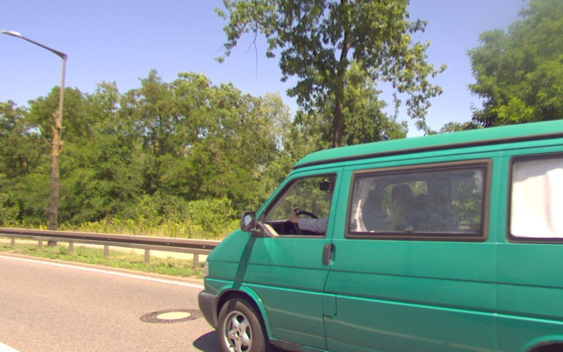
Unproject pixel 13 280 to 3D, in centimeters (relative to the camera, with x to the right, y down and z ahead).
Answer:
(-550, 214, 1056)

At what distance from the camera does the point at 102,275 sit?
36.6 ft

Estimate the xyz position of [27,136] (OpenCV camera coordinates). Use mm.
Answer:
(-21806, -3203, 44754)

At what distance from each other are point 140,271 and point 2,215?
33605mm

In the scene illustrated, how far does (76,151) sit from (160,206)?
9.19 metres

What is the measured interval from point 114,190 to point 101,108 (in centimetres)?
808

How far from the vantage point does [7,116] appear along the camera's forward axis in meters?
44.2

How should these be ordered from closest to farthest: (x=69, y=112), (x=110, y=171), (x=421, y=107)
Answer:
(x=421, y=107), (x=110, y=171), (x=69, y=112)

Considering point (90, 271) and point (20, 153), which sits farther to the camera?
point (20, 153)

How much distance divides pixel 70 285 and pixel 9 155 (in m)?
42.6

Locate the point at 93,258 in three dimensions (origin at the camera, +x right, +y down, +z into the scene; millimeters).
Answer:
(-5188, 2273, 13935)

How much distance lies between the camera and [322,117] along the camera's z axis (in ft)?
85.2

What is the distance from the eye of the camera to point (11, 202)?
4090cm

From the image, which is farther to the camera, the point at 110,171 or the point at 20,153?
the point at 20,153

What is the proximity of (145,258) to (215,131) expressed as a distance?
19.4m

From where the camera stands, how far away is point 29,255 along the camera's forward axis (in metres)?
15.1

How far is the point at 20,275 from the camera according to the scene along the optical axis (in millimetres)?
11302

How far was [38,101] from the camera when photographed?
40463 mm

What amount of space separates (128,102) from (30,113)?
46.4 ft

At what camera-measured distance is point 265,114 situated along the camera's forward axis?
124 feet

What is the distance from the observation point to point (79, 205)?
3390 centimetres

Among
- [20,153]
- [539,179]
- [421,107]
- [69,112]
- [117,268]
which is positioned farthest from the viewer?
[20,153]

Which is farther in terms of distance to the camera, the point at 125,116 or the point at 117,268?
the point at 125,116
